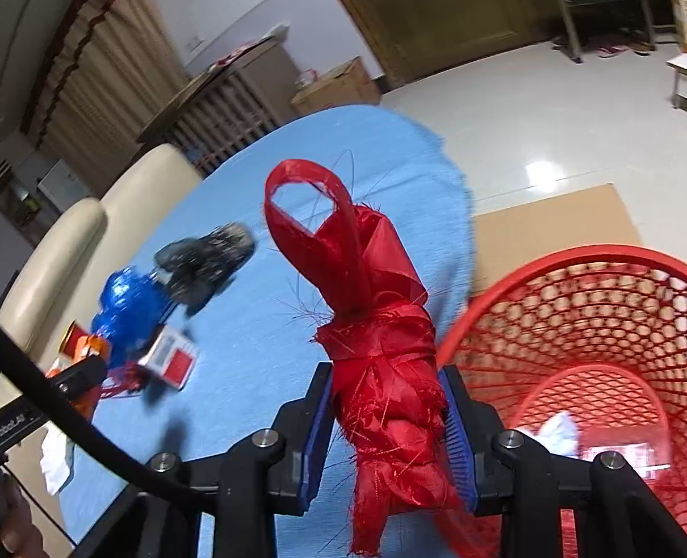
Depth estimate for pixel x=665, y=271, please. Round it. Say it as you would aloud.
seventeen centimetres
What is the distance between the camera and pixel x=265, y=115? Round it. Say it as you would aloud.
two hundred one centimetres
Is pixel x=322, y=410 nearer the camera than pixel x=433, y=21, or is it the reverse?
pixel x=322, y=410
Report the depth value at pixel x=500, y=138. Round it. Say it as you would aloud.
one hundred thirty centimetres
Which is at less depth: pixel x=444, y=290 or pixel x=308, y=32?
pixel x=444, y=290
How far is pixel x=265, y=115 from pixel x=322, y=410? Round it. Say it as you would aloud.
two hundred twenty-five centimetres
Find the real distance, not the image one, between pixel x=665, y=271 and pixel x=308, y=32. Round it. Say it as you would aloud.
two hundred sixty-six centimetres
